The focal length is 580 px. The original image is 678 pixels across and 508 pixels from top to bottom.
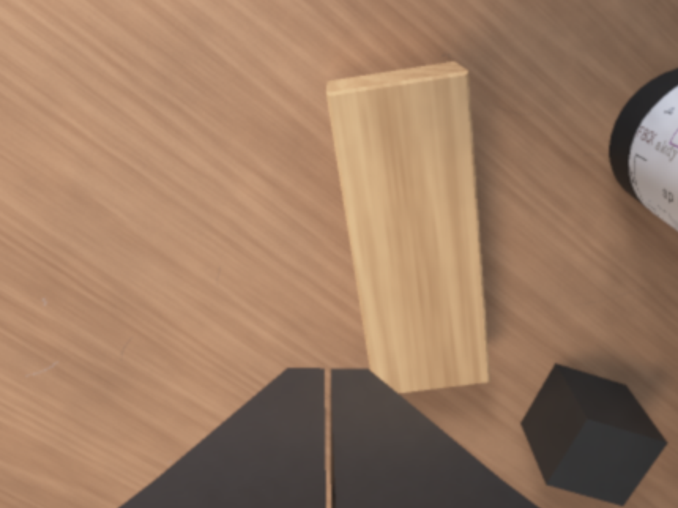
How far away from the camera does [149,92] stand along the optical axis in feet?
0.608

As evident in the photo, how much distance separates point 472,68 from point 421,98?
0.098ft

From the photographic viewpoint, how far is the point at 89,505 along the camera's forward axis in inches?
10.37

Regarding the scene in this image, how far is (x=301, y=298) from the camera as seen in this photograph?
0.219 m

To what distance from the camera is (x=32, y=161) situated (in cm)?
19.5

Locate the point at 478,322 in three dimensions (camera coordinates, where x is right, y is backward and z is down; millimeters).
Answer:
(47, -197, 23)

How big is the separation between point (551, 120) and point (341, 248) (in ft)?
0.274

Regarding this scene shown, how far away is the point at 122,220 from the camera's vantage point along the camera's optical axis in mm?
205

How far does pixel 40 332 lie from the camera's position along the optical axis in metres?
0.225

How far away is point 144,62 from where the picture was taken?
0.181m

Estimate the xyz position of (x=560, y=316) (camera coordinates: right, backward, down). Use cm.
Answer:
(8.4, -22.3, 2.3)

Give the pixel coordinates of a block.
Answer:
[413,223]

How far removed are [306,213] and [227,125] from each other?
0.133 ft

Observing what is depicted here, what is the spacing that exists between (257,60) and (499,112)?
80 millimetres

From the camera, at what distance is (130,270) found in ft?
0.701
